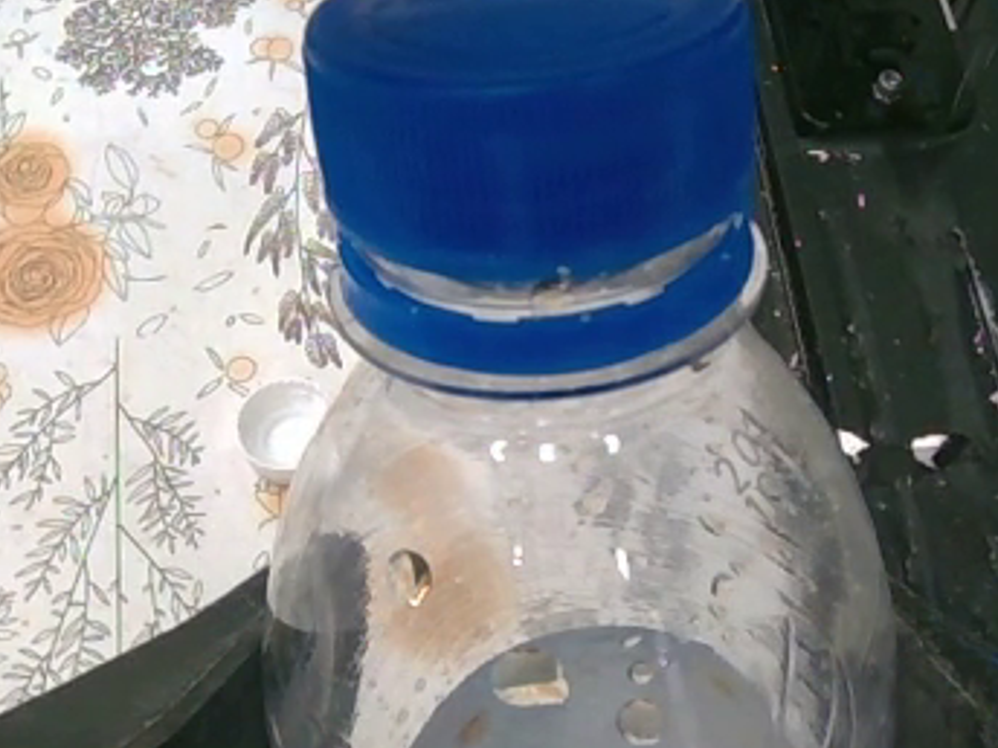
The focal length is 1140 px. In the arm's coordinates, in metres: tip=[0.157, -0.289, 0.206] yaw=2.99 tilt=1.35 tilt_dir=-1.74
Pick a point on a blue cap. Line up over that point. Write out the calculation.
Blue cap: pixel (535, 108)
Spot straight below the gripper: (587, 568)
Error right in the image ≈ -0.009 m
Error up in the image ≈ -0.005 m, ignoring height (the point only appears above the landing spot because of the viewpoint)
Image right, in the arm's axes = (cos(yaw), sin(yaw)) = (cos(2.99), sin(2.99)) = (-0.989, 0.151)
Image up, in the arm's axes = (-sin(yaw), cos(yaw)) = (-0.151, -0.989)
Move = error right × image right + error up × image up = -0.009 × (-0.989, 0.151) + (-0.005) × (-0.151, -0.989) = (0.010, 0.004) m
Goal = tip + move = (0.157, -0.289) + (0.010, 0.004) = (0.167, -0.285) m
Distance to move = √(0.010² + 0.004²) = 0.011 m
Already lined up (within 0.02 m)? 0.011 < 0.02, so yes
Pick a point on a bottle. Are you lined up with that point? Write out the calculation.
Bottle: pixel (578, 639)
Spot straight below the gripper: (587, 568)
Error right in the image ≈ -0.005 m
Error up in the image ≈ -0.027 m
Image right, in the arm's axes = (cos(yaw), sin(yaw)) = (cos(2.99), sin(2.99)) = (-0.989, 0.151)
Image up, in the arm's axes = (-sin(yaw), cos(yaw)) = (-0.151, -0.989)
Move = error right × image right + error up × image up = -0.005 × (-0.989, 0.151) + (-0.027) × (-0.151, -0.989) = (0.009, 0.026) m
Goal = tip + move = (0.157, -0.289) + (0.009, 0.026) = (0.166, -0.263) m
Distance to move = √(0.009² + 0.026²) = 0.028 m
Lined up (within 0.02 m)? 0.028 ≥ 0.02, so no
